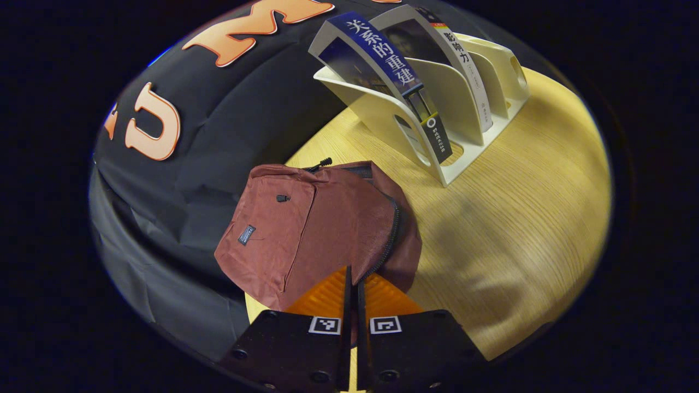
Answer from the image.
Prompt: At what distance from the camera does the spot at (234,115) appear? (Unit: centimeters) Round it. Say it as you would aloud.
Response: thirty-four centimetres

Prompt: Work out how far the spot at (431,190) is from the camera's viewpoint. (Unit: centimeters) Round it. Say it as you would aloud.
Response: twenty-two centimetres

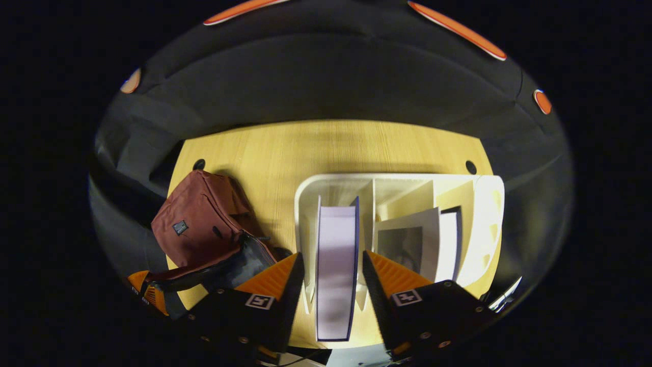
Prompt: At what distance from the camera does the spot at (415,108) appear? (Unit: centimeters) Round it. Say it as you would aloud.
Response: twenty-nine centimetres

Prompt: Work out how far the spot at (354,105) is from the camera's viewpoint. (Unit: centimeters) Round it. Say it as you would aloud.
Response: thirty-two centimetres

